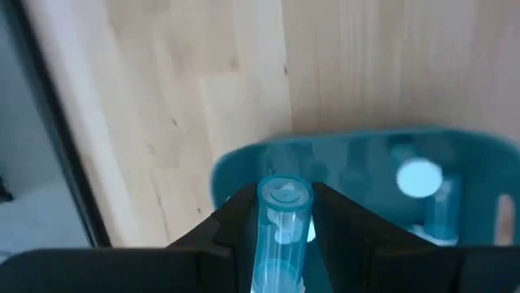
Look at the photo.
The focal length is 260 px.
Question: Is the teal bin near x=349, y=161 to the left or right of the gripper in the image?
Answer: right

Question: So to get the small bottle near x=286, y=198 to the teal bin near x=349, y=161, are we moving it closer to the camera or farther from the camera?
Answer: farther

